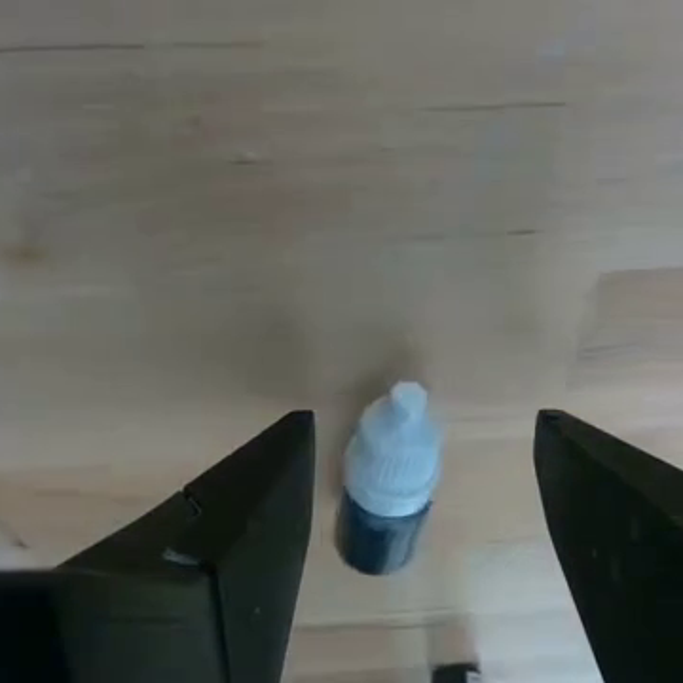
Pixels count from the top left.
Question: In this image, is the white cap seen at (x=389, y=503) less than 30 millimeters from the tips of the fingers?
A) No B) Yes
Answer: B) Yes

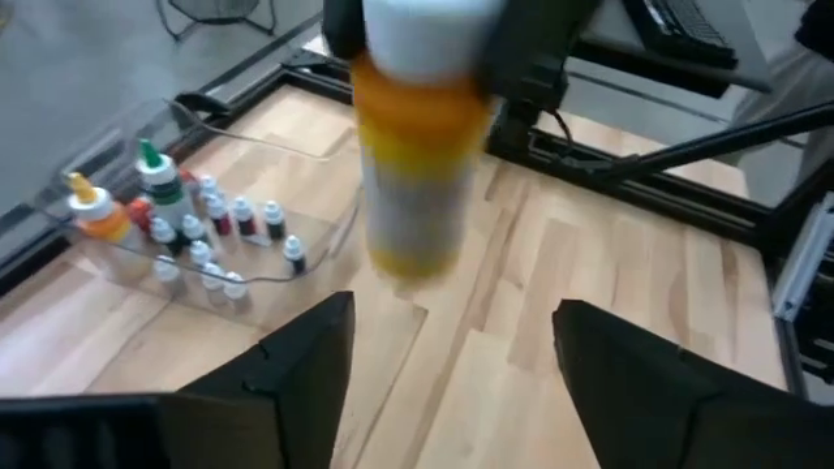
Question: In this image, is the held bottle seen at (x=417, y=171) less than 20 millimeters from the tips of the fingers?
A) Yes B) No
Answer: B) No

